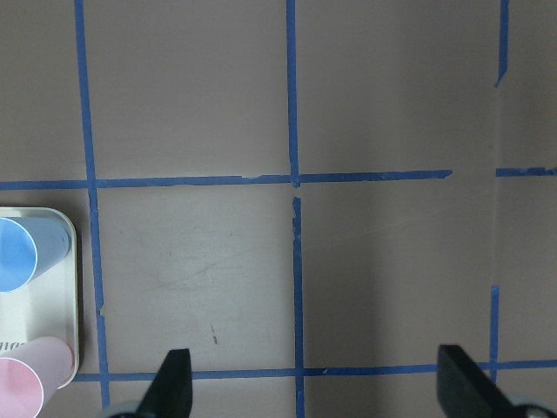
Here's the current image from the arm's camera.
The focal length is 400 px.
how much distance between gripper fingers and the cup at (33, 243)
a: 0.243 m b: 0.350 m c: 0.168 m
b

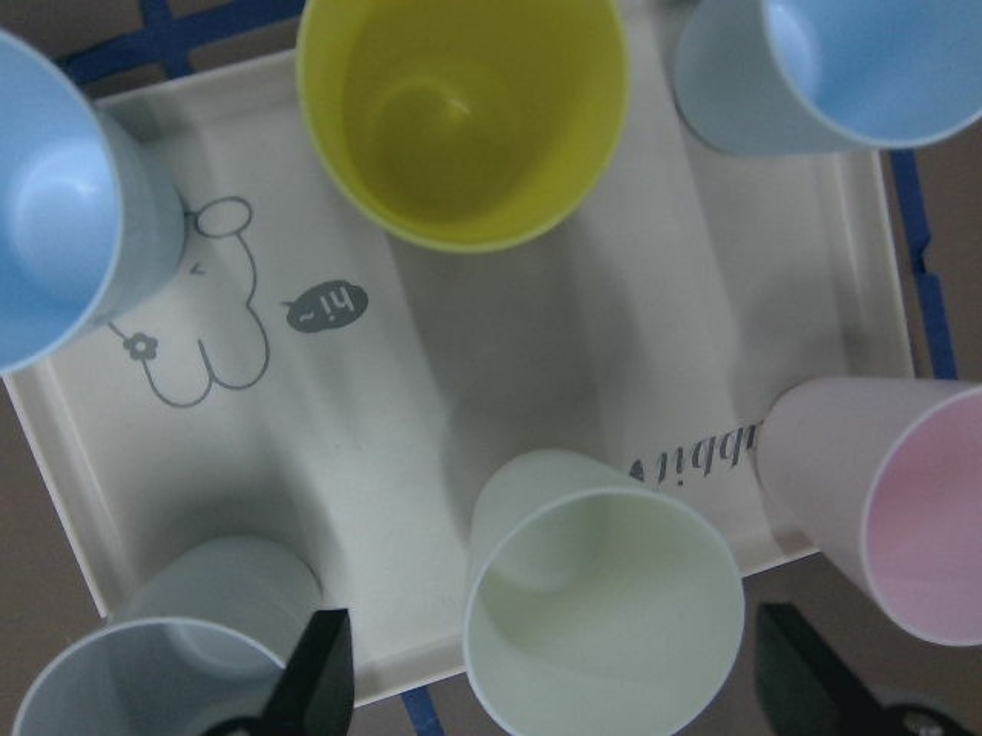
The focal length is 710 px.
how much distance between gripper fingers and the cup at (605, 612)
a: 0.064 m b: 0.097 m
b

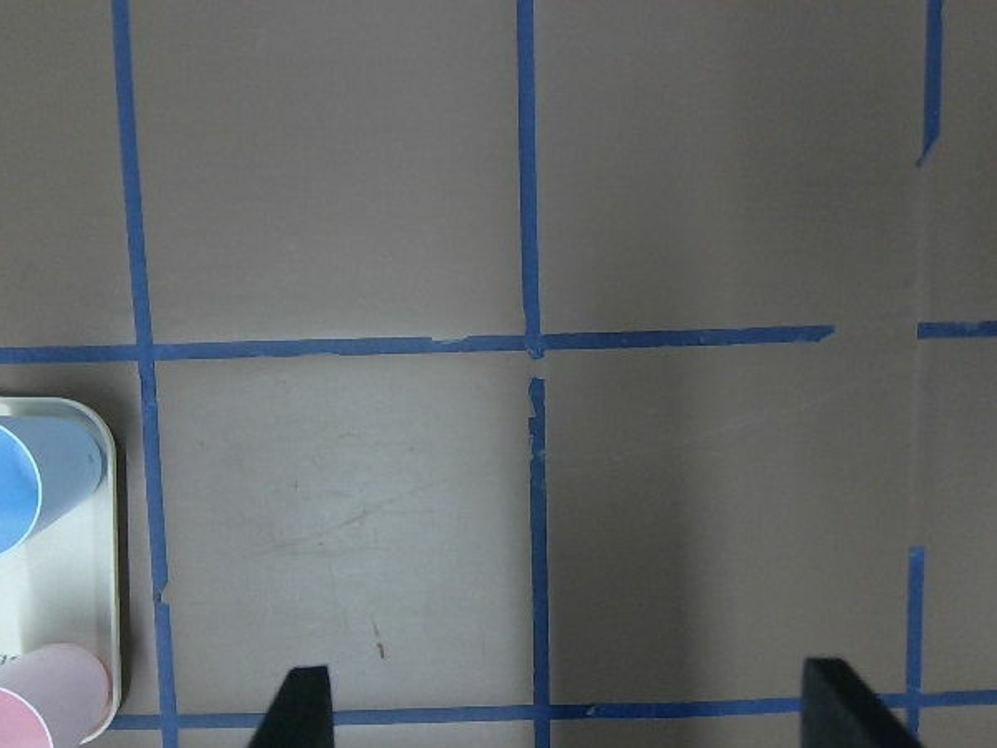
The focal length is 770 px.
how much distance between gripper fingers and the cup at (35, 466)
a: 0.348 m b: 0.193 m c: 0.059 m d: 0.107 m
a

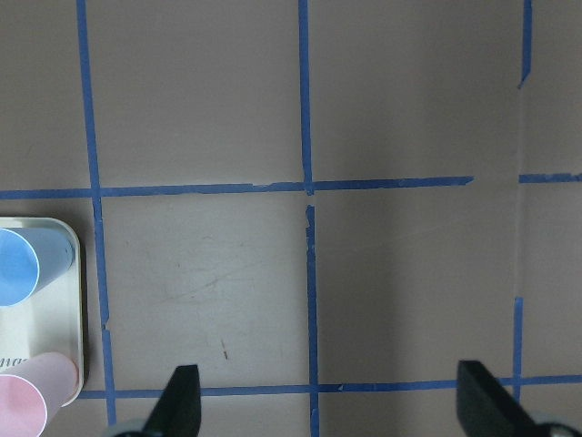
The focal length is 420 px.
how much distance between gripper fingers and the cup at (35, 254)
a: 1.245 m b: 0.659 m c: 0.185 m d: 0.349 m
d

